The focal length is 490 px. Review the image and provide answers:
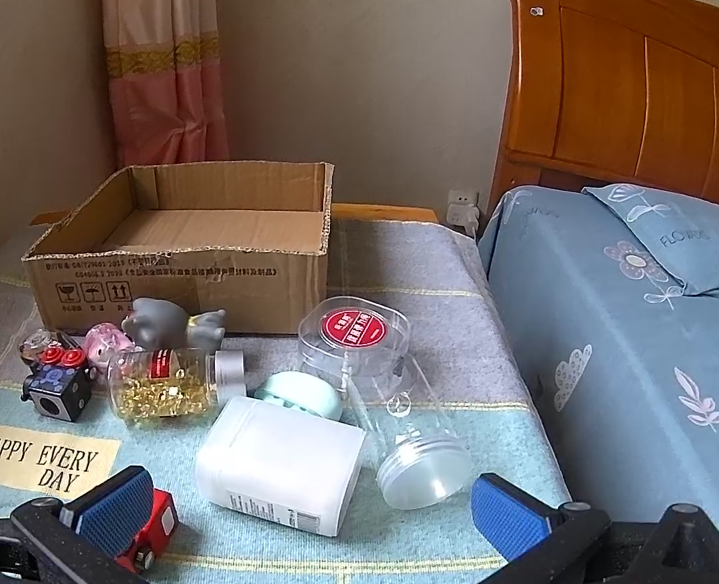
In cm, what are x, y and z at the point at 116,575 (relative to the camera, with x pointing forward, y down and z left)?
(5.7, 4.1, 3.5)

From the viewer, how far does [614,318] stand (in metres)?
0.689

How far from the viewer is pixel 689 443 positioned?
476 mm

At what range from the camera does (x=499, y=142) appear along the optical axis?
3.956ft

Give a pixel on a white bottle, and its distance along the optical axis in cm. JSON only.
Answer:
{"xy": [280, 465], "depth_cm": 24.3}

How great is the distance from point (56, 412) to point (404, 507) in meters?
0.246

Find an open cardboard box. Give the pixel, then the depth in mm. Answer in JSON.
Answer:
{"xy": [177, 282], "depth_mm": 359}

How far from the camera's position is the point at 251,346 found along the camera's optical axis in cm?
38.6

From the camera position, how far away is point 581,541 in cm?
7.3

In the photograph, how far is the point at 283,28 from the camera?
1114 mm

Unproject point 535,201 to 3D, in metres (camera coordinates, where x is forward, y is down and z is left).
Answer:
(1.050, -0.210, -0.394)

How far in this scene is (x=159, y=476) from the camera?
27.2 centimetres

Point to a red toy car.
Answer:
(148,529)

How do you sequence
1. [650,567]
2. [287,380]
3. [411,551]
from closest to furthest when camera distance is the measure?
[650,567]
[411,551]
[287,380]

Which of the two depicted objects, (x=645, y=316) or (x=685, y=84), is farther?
(x=685, y=84)

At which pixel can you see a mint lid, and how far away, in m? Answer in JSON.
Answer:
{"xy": [298, 395], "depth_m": 0.314}

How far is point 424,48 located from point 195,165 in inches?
33.43

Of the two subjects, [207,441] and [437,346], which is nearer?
[207,441]

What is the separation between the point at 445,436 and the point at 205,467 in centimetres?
13.0

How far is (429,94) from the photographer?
4.005ft

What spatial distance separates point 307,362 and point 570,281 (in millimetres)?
618
